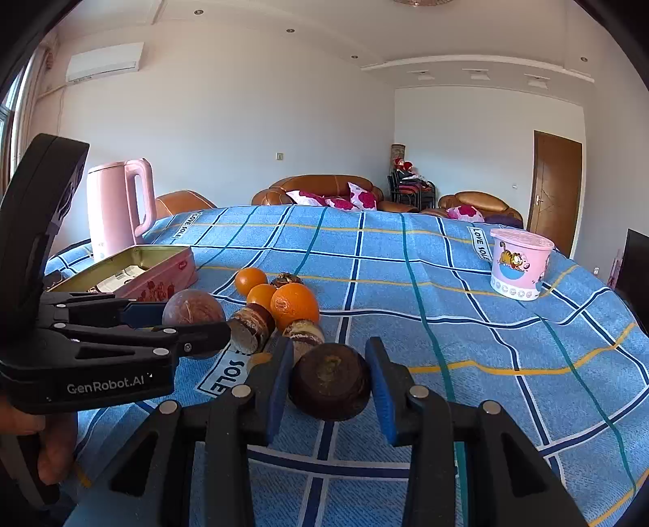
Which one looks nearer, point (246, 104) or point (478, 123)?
point (246, 104)

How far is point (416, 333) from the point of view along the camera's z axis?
0.208 metres

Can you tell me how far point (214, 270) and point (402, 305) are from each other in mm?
261

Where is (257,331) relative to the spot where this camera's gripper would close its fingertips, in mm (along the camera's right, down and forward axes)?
(-54, 3, 51)

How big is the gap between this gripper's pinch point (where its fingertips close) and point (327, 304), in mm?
135

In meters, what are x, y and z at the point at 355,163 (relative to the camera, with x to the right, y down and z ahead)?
(0.428, -1.787, 3.531)

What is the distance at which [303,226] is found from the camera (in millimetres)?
457

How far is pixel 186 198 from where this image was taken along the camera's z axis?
120.1 cm

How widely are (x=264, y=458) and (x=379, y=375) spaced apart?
0.083 metres

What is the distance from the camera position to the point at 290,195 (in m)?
2.472

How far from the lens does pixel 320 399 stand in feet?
0.303

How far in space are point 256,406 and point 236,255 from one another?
1.174ft

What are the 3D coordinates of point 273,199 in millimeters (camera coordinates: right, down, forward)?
(-560, -827, 2445)

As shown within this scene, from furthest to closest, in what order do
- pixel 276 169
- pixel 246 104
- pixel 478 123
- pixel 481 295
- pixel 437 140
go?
pixel 437 140, pixel 478 123, pixel 276 169, pixel 246 104, pixel 481 295

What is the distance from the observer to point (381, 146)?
12.598 ft

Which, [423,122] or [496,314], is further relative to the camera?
[423,122]

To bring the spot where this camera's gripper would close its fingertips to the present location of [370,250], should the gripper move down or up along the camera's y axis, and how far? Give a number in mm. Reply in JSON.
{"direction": "up", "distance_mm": 83}

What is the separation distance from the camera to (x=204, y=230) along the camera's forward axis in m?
0.475

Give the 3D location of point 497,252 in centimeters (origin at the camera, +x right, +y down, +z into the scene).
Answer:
(23.9, -3.8, 29.0)

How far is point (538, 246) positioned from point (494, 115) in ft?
14.103

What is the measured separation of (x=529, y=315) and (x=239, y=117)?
2.852 m

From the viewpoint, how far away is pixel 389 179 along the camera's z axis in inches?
153.01

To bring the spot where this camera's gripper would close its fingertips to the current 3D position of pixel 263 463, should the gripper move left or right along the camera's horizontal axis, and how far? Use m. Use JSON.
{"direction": "left", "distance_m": 0.036}

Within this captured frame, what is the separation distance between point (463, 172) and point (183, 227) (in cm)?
420.2

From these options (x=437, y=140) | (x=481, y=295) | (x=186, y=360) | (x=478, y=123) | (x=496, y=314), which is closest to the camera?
(x=186, y=360)

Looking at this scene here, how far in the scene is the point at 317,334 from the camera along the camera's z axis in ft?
0.573
